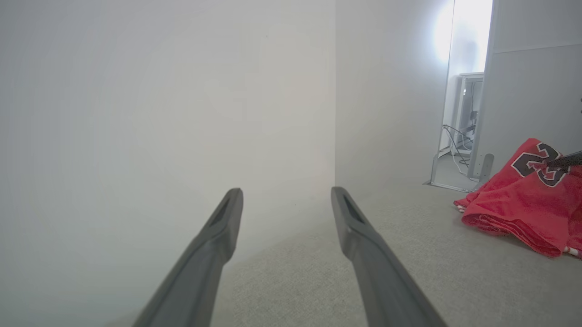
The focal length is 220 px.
Query: How much further from the lens than the spot at pixel (464,268) is the spot at pixel (416,247)?
Result: 5 cm.
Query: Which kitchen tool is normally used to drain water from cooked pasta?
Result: A colander
Query: ok so the spot at pixel (434,224) and the spot at pixel (452,261), which one is further away from the camera in this shot
Result: The spot at pixel (434,224).
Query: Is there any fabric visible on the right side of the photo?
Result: Yes, there is.
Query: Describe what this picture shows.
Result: Two grey gripper fingers point over a speckled grey surface beside plain pale walls, with a red cloth bearing dark markings lying on the right.
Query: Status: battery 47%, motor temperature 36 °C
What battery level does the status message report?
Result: The battery level is reported as 47%.
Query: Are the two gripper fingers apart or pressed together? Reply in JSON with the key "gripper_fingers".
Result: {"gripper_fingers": "apart"}
Query: Could you check which is nearer to the camera, the spot at pixel (386,254) or the point at (449,272)?
Result: The spot at pixel (386,254).
